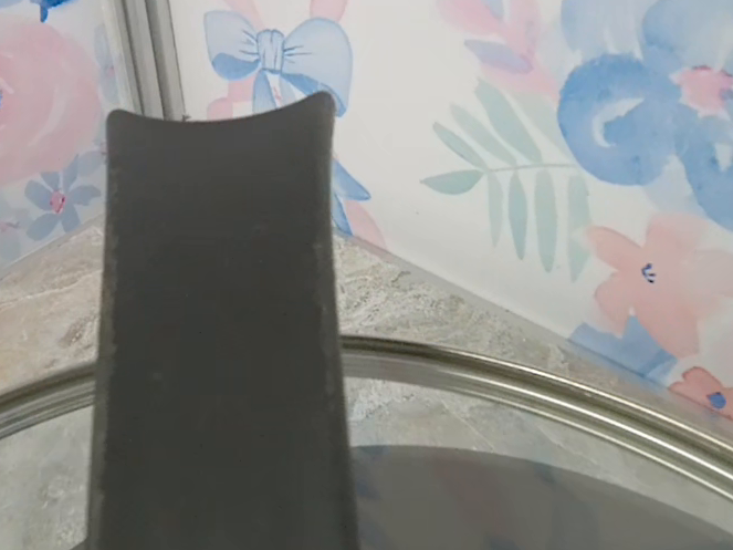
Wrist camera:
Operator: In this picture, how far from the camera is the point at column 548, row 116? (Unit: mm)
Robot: 408
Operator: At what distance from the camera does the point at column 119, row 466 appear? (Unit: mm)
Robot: 90
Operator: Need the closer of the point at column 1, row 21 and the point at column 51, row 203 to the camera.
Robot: point at column 1, row 21
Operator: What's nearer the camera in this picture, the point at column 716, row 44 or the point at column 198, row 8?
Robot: point at column 716, row 44
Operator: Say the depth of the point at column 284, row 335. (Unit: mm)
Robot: 105
